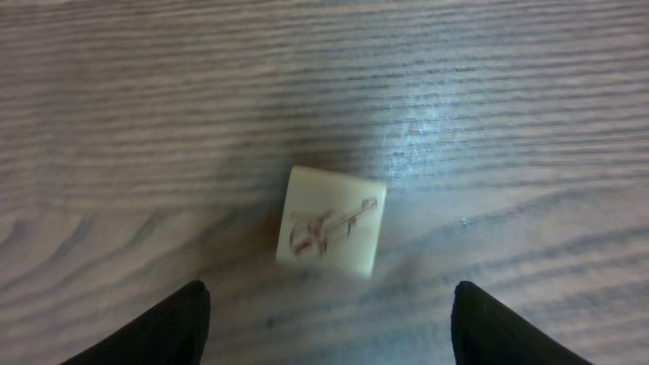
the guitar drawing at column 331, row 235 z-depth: 10 cm
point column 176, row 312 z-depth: 8 cm
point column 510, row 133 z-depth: 13 cm
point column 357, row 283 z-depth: 13 cm
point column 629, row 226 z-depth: 12 cm
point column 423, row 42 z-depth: 13 cm
